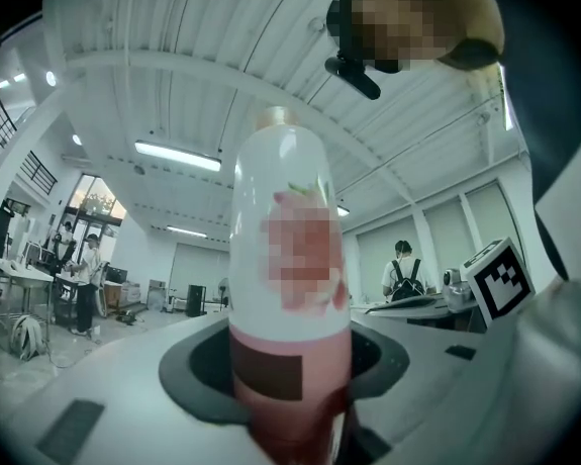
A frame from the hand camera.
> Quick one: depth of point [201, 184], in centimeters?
~256.6 cm
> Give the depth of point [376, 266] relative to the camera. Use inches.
~139.9 in
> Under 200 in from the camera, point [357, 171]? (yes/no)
Yes
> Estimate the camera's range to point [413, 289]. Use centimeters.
~113.9 cm
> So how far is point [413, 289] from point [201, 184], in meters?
~3.443 m
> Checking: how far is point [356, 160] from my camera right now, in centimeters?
~217.3 cm
